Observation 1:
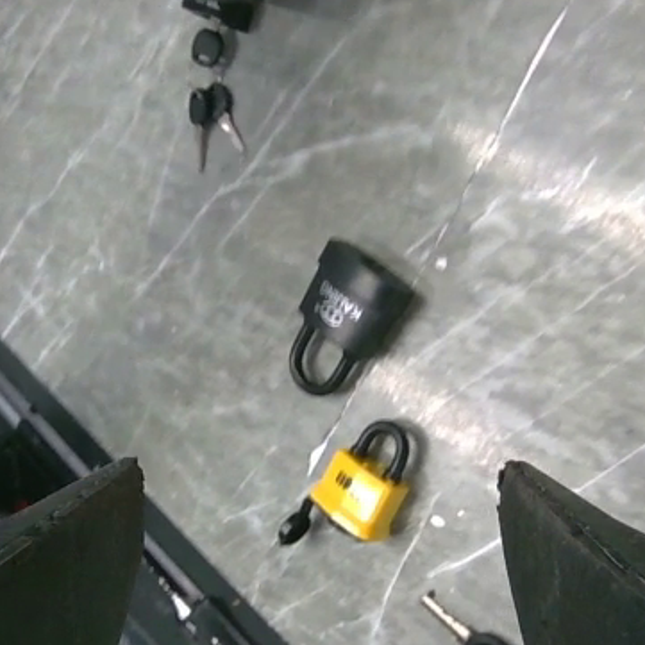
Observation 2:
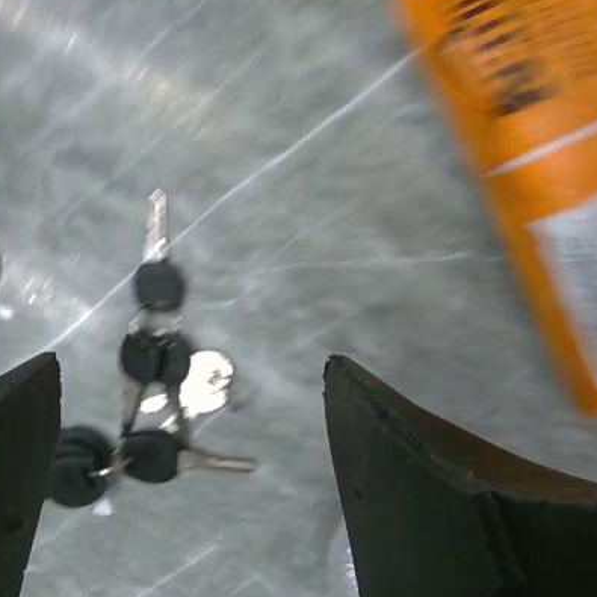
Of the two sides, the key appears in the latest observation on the left.
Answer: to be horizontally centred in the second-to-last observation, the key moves right.
